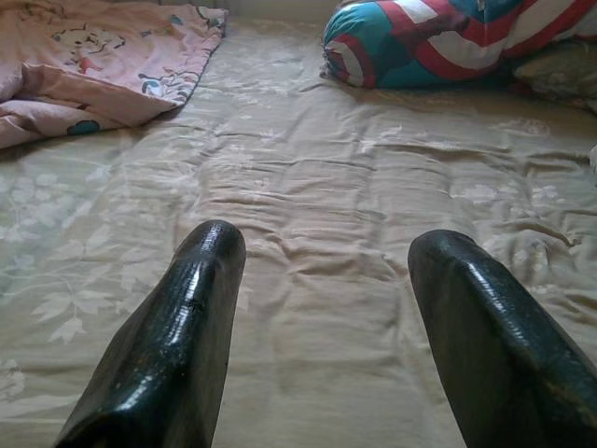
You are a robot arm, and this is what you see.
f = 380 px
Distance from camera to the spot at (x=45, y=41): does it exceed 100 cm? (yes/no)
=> No
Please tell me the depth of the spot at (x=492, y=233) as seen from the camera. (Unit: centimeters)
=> 41.6 cm
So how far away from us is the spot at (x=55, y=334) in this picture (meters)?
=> 0.287 m
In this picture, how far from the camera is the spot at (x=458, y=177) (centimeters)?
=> 50.6 cm
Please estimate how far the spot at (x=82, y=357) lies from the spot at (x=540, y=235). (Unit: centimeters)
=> 46.5 cm
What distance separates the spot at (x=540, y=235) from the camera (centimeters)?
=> 42.2 cm
